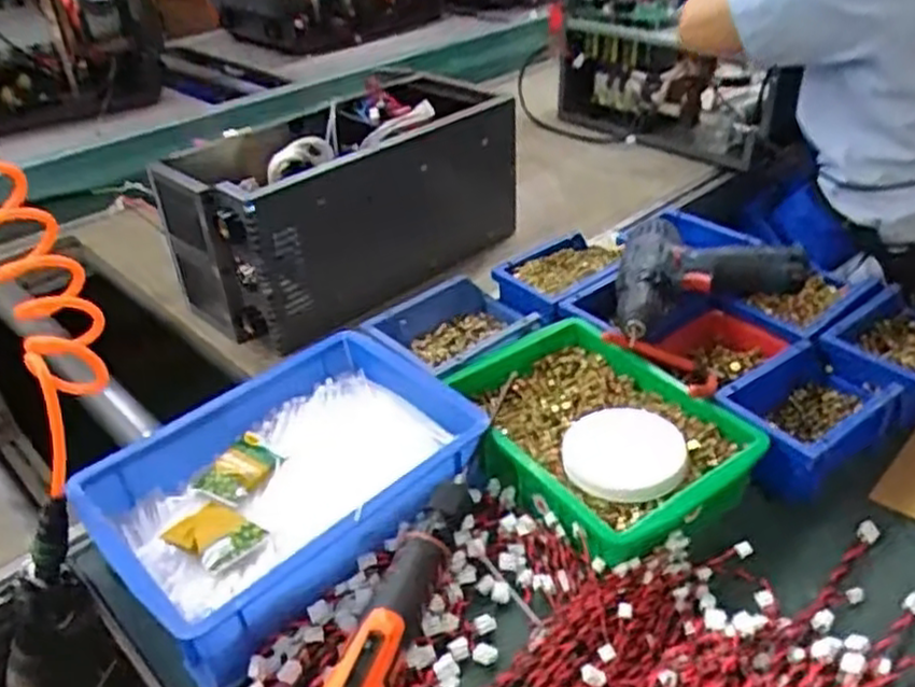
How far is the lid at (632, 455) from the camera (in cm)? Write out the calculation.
Edges: (560, 453), (687, 453)
Real span across the line of sight ~ 10.5 cm
Apparent span = 687 - 560 = 127 px
Focal length ~ 770 px
Depth = focal length * real span / apparent span = 770 * 10.5 / 127 = 63.7 cm
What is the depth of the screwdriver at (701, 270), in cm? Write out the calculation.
Edges: (614, 318), (807, 258)
Real span across the line of sight ~ 21.8 cm
Apparent span = sqrt((807 - 614)**2 + (318 - 258)**2) = 202 px
Depth = focal length * real span / apparent span = 770 * 21.8 / 202 = 83.1 cm
